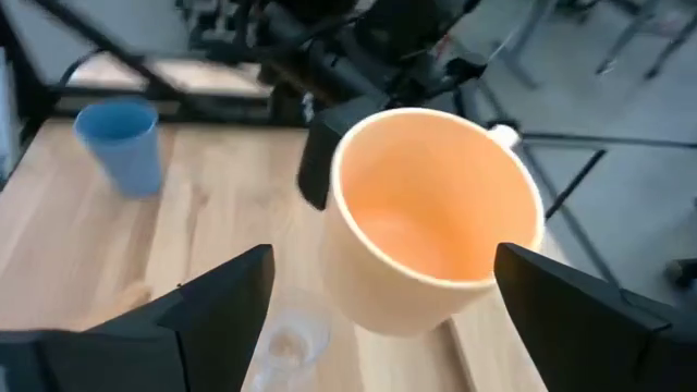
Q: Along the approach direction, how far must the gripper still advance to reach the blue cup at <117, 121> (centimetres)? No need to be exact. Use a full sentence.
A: Only counting the approach direction, the blue cup at <117, 121> is forward of the fingertip plane by 33 centimetres.
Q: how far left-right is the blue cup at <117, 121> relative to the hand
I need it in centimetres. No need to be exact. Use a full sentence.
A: Measured left/right from the fingertips, the blue cup at <117, 121> sits 29 centimetres left.
